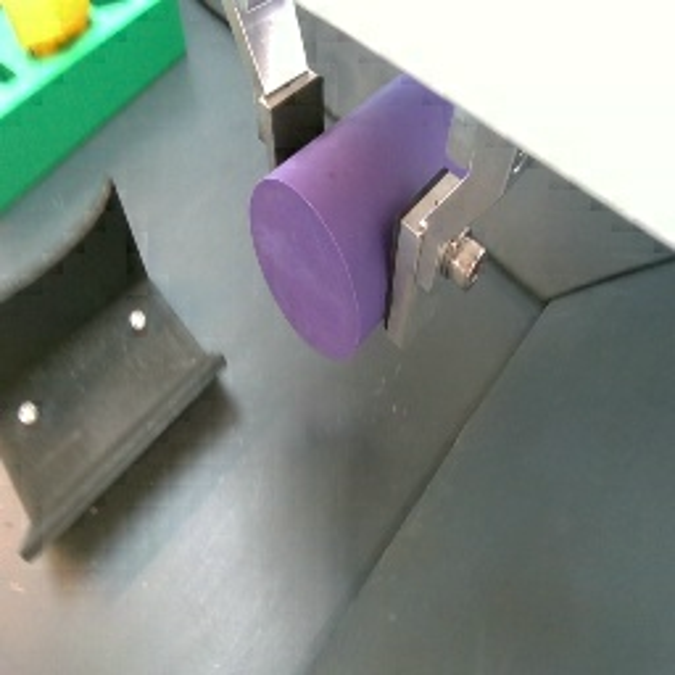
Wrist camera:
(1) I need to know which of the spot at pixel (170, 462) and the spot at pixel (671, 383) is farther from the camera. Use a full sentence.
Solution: Between the spot at pixel (170, 462) and the spot at pixel (671, 383), the greater distance from the camera belongs to the spot at pixel (170, 462).
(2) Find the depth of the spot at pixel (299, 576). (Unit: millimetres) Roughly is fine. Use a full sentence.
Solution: The spot at pixel (299, 576) appears at a camera distance of 230mm.
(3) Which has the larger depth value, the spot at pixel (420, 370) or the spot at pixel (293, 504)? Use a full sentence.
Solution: Of the pair the spot at pixel (420, 370) and the spot at pixel (293, 504), the one farther out is the spot at pixel (420, 370).
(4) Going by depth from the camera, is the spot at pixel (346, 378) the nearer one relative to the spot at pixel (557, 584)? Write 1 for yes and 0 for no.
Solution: 0
